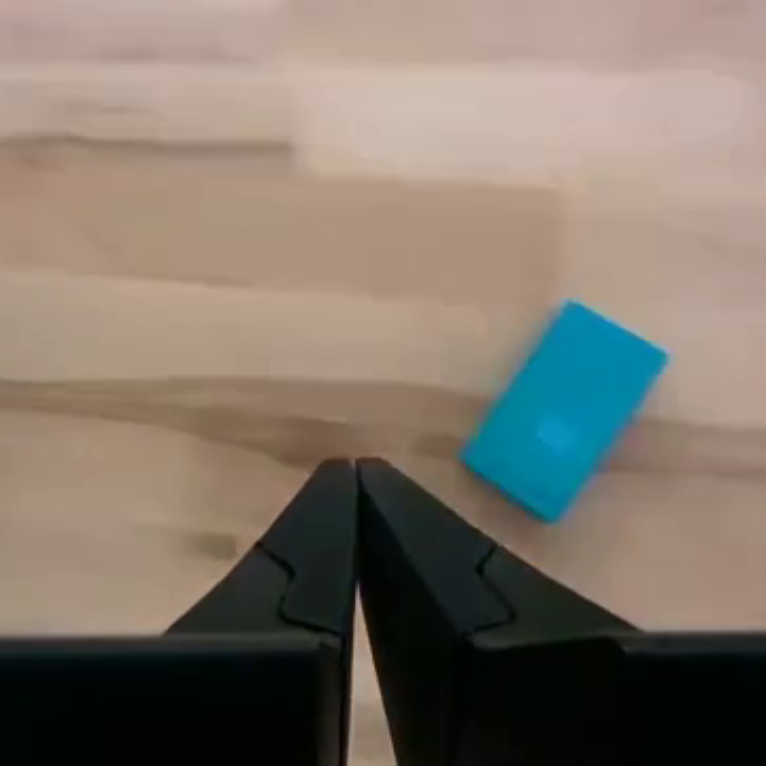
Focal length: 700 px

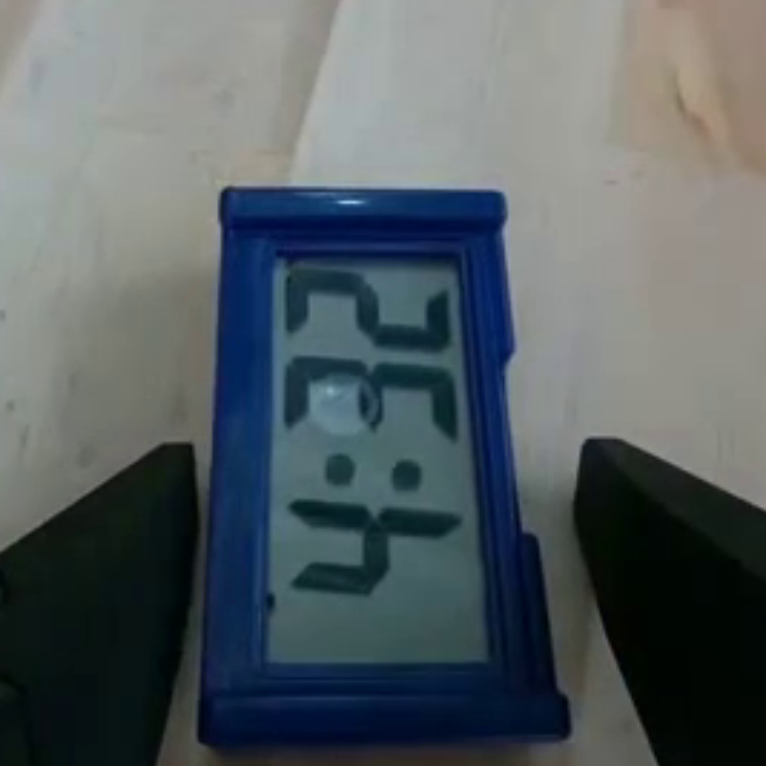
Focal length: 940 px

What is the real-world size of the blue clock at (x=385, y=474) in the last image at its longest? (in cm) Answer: 6.0
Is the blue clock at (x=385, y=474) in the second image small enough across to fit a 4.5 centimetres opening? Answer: Yes
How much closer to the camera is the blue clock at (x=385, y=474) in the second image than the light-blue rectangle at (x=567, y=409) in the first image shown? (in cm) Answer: 11.7
